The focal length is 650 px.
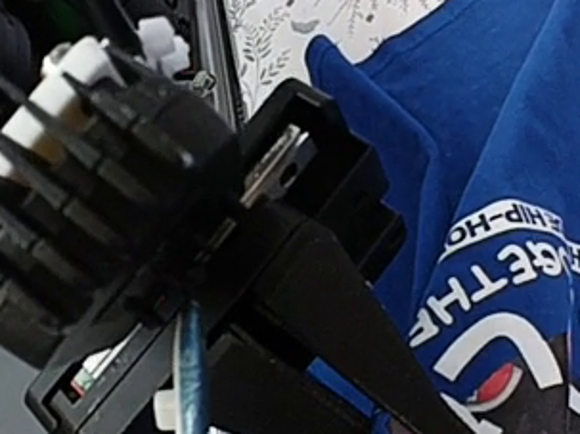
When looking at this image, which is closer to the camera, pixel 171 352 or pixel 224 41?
pixel 171 352

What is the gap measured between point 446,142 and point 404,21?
0.352 ft

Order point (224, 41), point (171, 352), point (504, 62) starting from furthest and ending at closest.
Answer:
point (224, 41) → point (504, 62) → point (171, 352)

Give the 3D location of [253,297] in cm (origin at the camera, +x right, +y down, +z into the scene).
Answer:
(-0.7, 1.7, 13.5)

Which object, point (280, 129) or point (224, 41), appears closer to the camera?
point (280, 129)

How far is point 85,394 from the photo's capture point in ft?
0.447

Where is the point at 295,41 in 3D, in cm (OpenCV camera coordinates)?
(0.5, -11.8, 43.1)

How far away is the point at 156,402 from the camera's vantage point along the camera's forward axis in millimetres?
132

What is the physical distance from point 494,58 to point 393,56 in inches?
2.53

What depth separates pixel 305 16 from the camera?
1.449 ft

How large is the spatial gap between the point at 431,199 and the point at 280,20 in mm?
239

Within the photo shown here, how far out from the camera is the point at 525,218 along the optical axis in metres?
0.232

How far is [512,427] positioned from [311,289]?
0.329 feet

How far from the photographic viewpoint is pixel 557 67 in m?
0.286

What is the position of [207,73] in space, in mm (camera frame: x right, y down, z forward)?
(-57, -101, 448)

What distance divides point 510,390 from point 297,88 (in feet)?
0.385

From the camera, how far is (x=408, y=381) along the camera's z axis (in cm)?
13.0

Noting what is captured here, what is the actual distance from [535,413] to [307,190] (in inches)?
4.01

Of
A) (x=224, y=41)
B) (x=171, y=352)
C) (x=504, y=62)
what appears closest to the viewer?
(x=171, y=352)

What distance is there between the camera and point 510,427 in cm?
18.9

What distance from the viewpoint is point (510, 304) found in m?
0.211

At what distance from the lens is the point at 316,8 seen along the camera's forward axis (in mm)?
438
